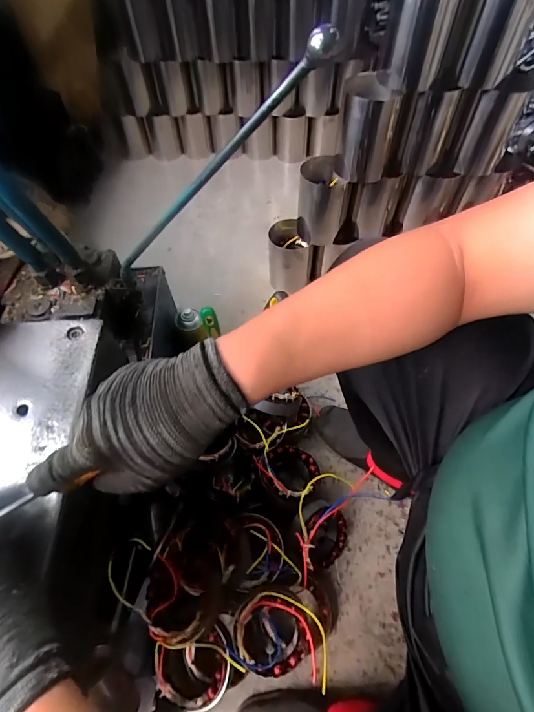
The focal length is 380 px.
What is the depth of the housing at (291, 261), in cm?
106.5
